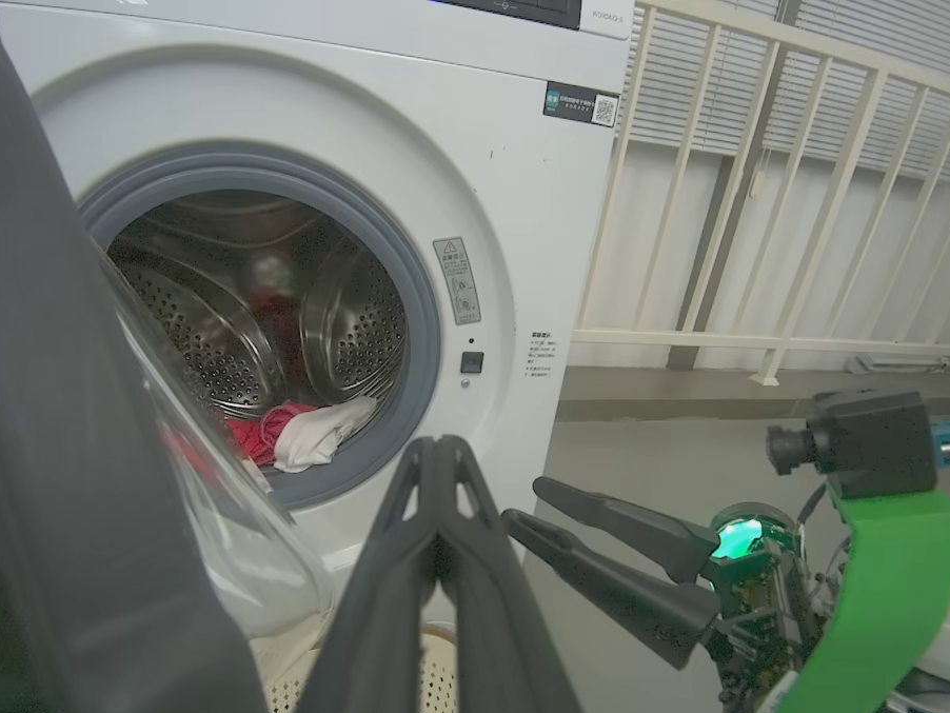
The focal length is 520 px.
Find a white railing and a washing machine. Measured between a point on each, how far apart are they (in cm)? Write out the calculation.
White railing: at (919, 291), depth: about 161.7 cm
Washing machine: at (305, 143), depth: about 38.3 cm
Offset in the image plane: about 167.9 cm
Depth offset = 161.7 - 38.3 = 123.4 cm
Straight-line distance = sqrt(offset in the image plane^2 + depth offset^2) = sqrt(167.9^2 + 123.4^2) = 208.4 cm
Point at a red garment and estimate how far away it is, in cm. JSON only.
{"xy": [254, 433], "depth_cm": 55.9}
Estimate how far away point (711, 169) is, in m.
1.46
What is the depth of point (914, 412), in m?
0.15
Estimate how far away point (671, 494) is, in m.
1.16
